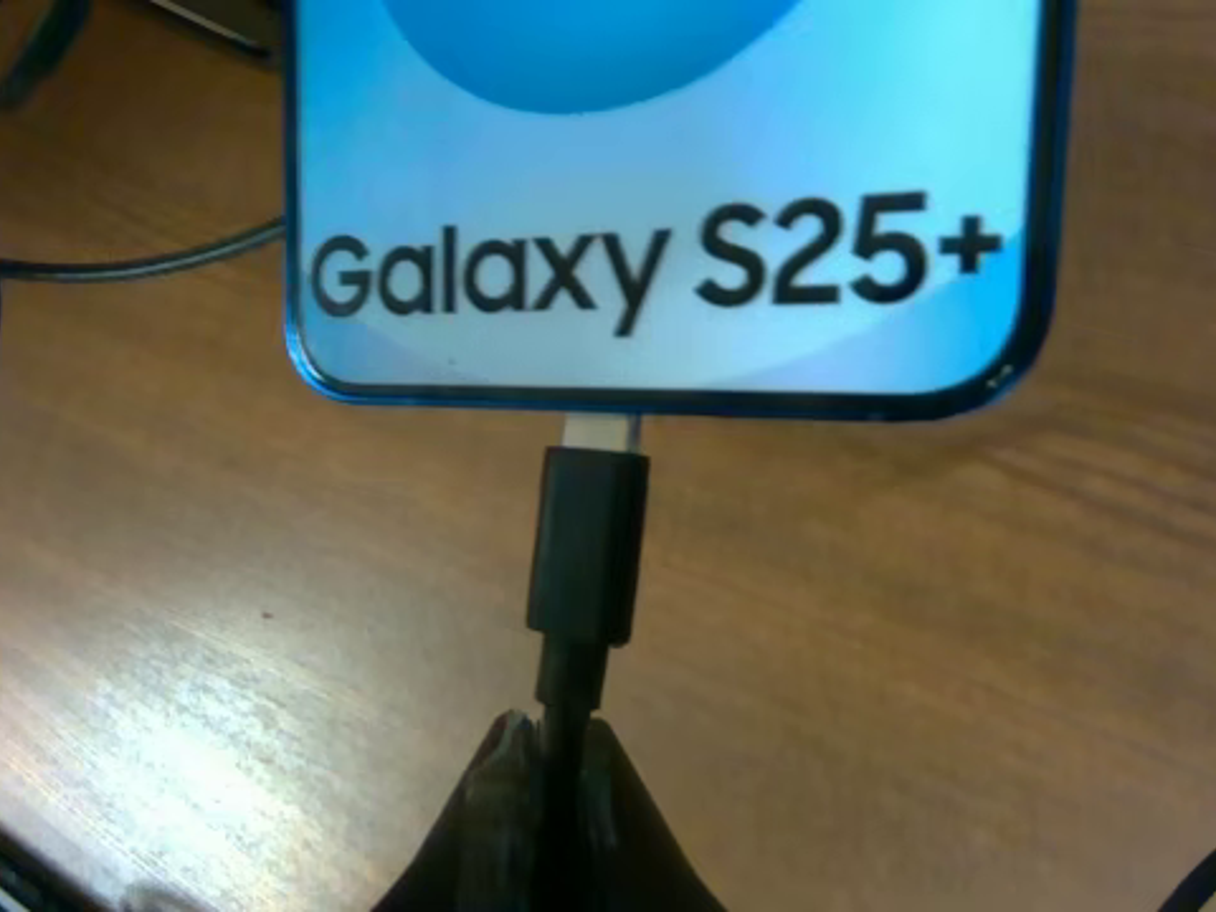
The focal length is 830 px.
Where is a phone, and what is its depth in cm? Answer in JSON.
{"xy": [657, 203], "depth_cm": 7.4}
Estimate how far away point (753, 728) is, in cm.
30.2
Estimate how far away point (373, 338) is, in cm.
8.9
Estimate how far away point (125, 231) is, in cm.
47.2
